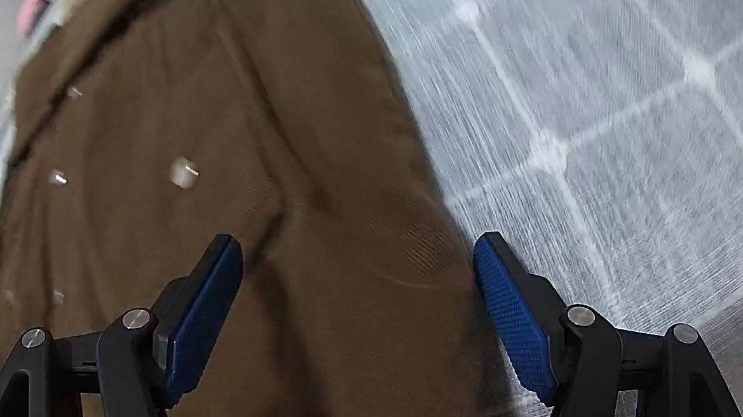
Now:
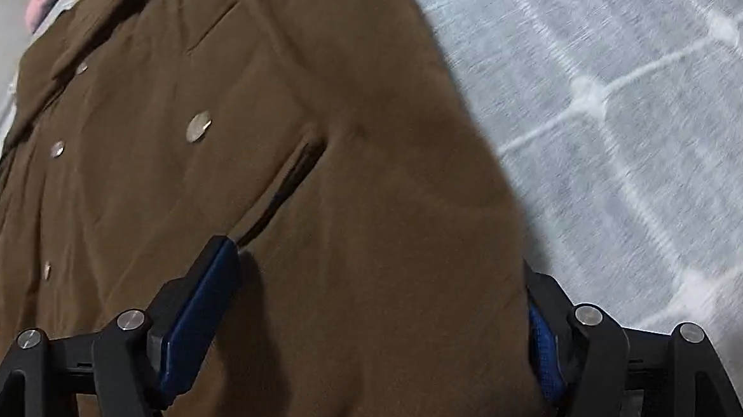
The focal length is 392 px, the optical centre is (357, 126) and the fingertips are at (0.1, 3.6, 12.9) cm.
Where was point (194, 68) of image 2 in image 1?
[178, 104]
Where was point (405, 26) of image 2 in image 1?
[369, 76]
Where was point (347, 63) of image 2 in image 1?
[313, 115]
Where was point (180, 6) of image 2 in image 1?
[163, 36]
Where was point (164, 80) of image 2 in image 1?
[153, 113]
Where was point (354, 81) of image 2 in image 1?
[320, 137]
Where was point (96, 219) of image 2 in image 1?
[99, 249]
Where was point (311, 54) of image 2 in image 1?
[280, 102]
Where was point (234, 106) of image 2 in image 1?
[214, 149]
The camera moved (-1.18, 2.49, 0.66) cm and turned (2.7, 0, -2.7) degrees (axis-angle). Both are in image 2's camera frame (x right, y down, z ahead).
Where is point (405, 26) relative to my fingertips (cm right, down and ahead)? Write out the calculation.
Match in image 1: (369, 76)
Lens distortion: small
Corrected for the turn = (369, 76) rotated by (-2.7, 0, 2.7) degrees = (371, 95)
Disparity in y = 95 - 26 = 69 px
Pixels from centre = 95 - 126 = -31 px
Depth = (focal length * move down - pixels from centre * move ahead) / disparity = (392 * 2.49 - (-31) * 0.66) / 69 = (976.08 - (-20.46)) / 69 = 996.54 / 69 = 14.4 cm
Right of the camera = (x - centre x) * depth / focal length = (405 - 357) * 14.4 / 392 = 1.8 cm
Down from the camera = (y - centre y) * depth / focal length = (26 - 126) * 14.4 / 392 = -3.7 cm
Offset = (right, down, depth) - fingertips = (1.8, -3.7, 14.4) - (0.1, 3.6, 12.9) = (1.7, -7.3, 1.5) cm
Between the fingers? no
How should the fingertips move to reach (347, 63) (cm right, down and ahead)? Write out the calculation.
Match in image 1: (313, 115)
Lens distortion: small
Corrected for the turn = (313, 115) rotated by (-2.7, 0, 2.7) degrees = (313, 131)
Disparity in y = 131 - 63 = 68 px
Pixels from centre = 131 - 126 = 5 px
Depth = (focal length * move down - pixels from centre * move ahead) / disparity = (392 * 2.49 - 5 * 0.66) / 68 = (976.08 - 3.3) / 68 = 972.78 / 68 = 14.3 cm
Right of the camera = (x - centre x) * depth / focal length = (347 - 357) * 14.3 / 392 = -0.4 cm
Down from the camera = (y - centre y) * depth / focal length = (63 - 126) * 14.3 / 392 = -2.3 cm
Offset = (right, down, depth) - fingertips = (-0.4, -2.3, 14.3) - (0.1, 3.6, 12.9) = (-0.5, -5.9, 1.4) cm
Between the fingers? no
